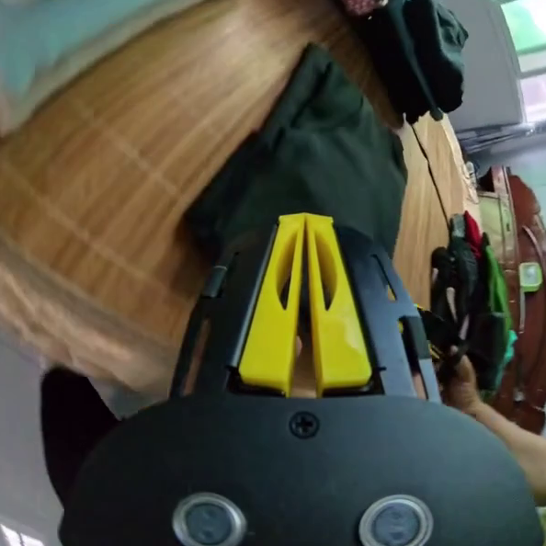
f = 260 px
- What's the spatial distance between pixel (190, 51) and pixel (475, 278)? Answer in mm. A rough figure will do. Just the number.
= 1161
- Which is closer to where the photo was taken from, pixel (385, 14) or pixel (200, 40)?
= pixel (200, 40)
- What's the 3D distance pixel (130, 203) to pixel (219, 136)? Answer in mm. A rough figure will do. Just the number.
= 110
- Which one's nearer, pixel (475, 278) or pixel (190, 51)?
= pixel (190, 51)
